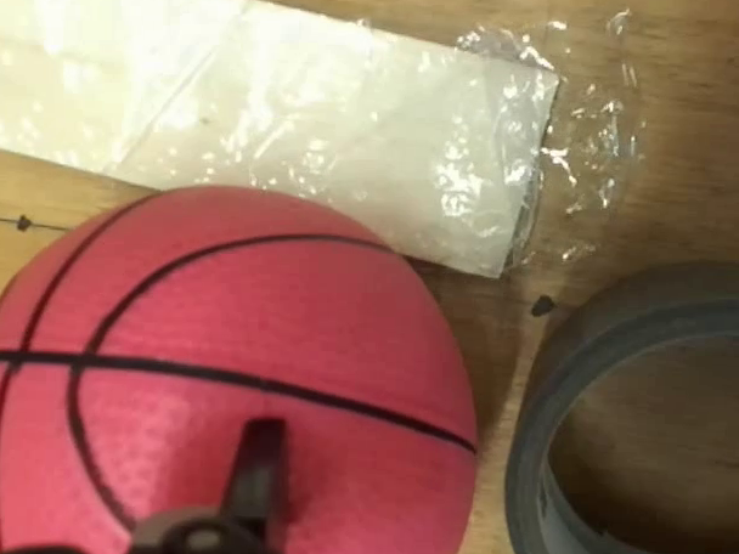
**Looking at this photo, what's the depth of the surface at x=139, y=453?
[A] 15.4 cm
[B] 23.0 cm
[C] 51.0 cm
[D] 34.3 cm**
A

**Depth to the grey tape roll at x=529, y=480, please.
[A] 33.0 cm
[B] 54.1 cm
[C] 12.3 cm
[D] 20.1 cm**
D

**So which is further, the surface at x=144, y=535 or the surface at x=328, y=72?
[A] the surface at x=328, y=72
[B] the surface at x=144, y=535**
A

**What distance separates the surface at x=89, y=272 from the camera?
[A] 17.2 cm
[B] 12.1 cm**
A

**Would the surface at x=164, y=410 be more than 20 cm from the camera in this shot?
[A] Yes
[B] No**
B

**Camera distance of the surface at x=687, y=249?
[A] 39.2 cm
[B] 22.9 cm
[C] 67.3 cm**
B

